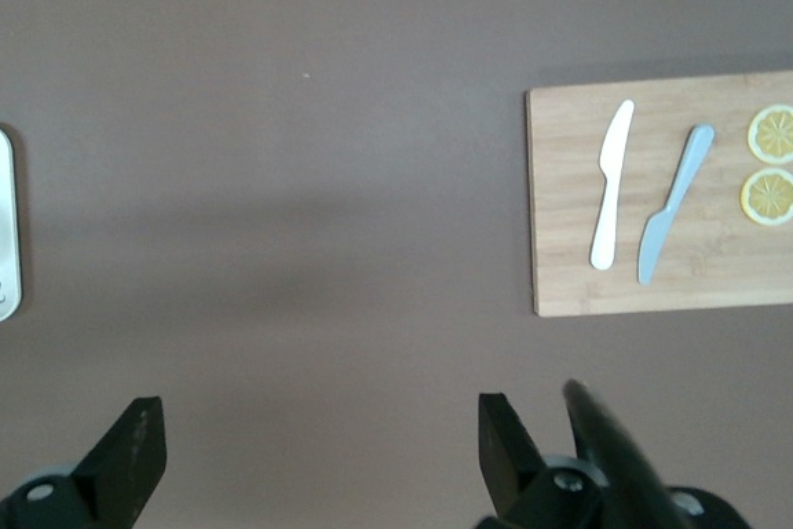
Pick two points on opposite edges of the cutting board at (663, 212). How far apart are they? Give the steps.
True size ≈ 23.9 cm
Opposite edges: (657, 80), (669, 309)
Size in pixels = √((669 - 657)² + (309 - 80)²) = 229 px
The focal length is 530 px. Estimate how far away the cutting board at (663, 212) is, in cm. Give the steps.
Depth = focal length · true size / size in pixels = 530 · 23.9 / 229 = 55.3 cm
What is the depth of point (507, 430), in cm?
12.5
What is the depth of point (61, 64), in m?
0.568
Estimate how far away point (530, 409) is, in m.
0.581
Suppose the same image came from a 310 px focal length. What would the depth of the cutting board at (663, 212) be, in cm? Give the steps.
Depth = focal length · true size / size in pixels = 310 · 23.9 / 229 = 32.4 cm
